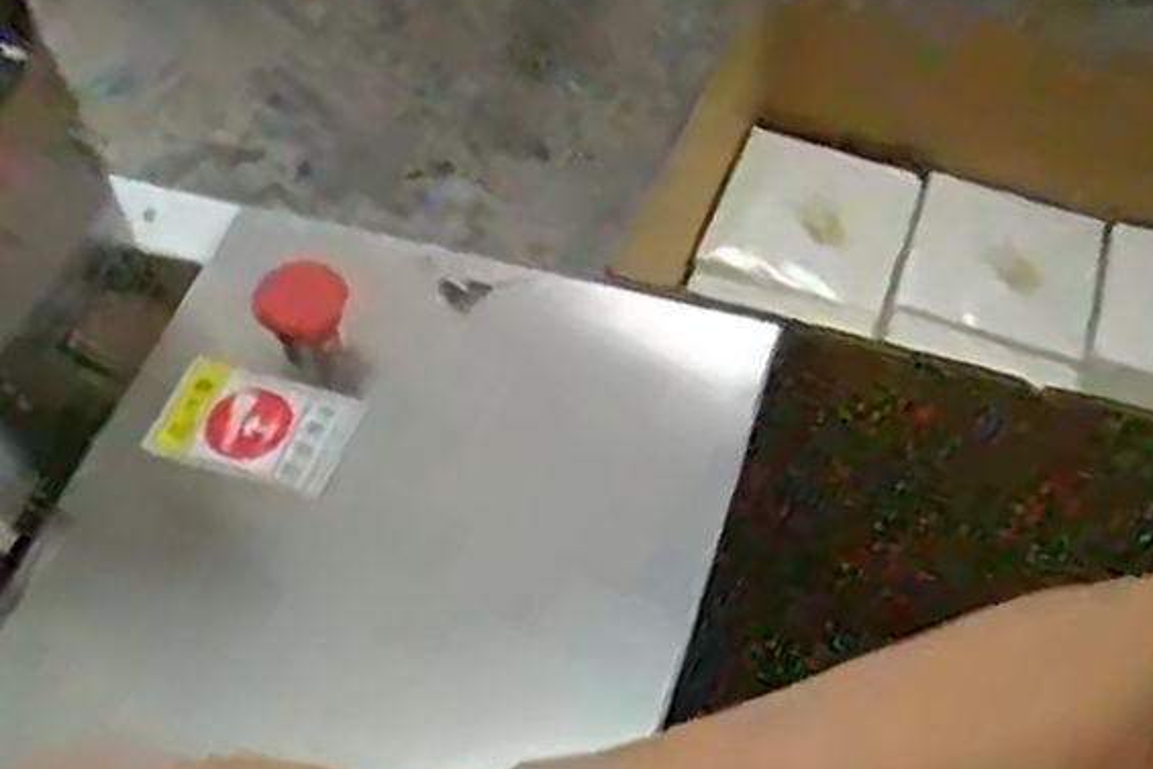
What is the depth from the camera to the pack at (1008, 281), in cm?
86.8
